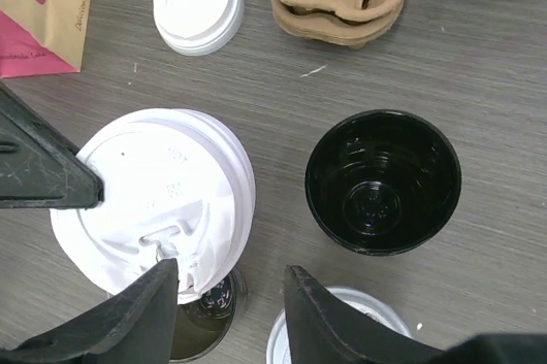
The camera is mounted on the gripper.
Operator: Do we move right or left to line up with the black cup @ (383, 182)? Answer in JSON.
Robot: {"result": "right"}
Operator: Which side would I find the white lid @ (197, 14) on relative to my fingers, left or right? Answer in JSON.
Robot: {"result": "left"}
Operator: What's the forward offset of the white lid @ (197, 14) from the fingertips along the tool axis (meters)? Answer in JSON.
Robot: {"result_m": 0.315}
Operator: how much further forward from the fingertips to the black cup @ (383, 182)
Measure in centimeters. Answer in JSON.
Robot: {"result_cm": 15.5}
